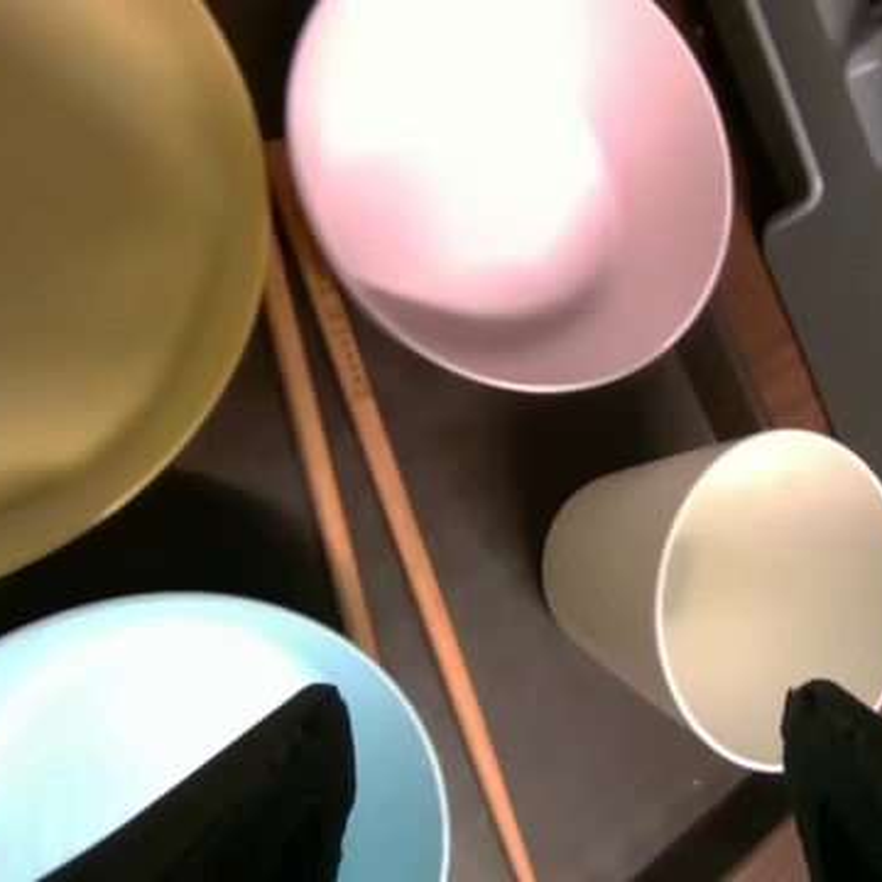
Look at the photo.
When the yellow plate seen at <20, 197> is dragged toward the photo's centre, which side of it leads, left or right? Right
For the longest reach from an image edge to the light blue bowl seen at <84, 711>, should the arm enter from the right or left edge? Right
